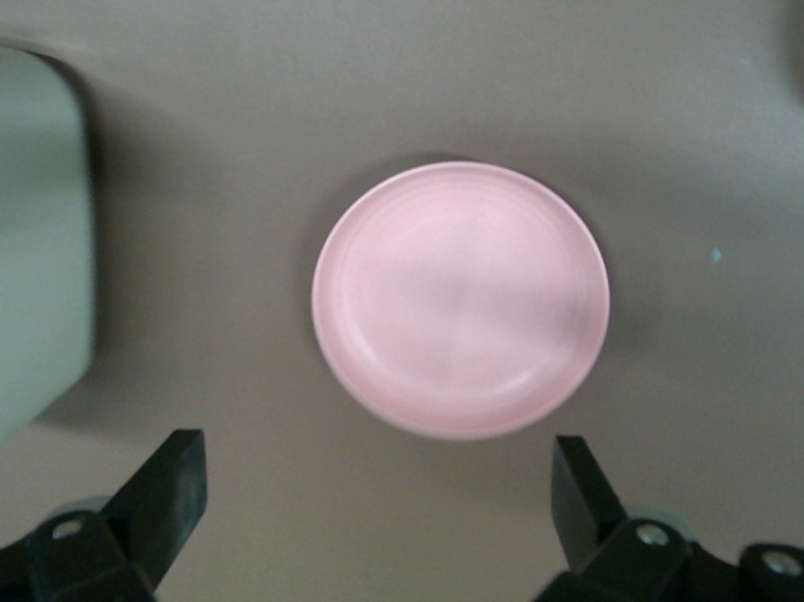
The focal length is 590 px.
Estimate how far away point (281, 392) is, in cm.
45.1
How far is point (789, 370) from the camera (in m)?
0.418
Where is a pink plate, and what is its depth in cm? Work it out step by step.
Position in the image: (461, 297)
Edge pixels: (313, 301), (608, 301)
Apparent size = 608 − 313 = 295 px
Actual size ≈ 20.1 cm
Distance from the camera = focal length × actual size / apparent size = 590 × 20.1 / 295 = 40.2 cm
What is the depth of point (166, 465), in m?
0.130
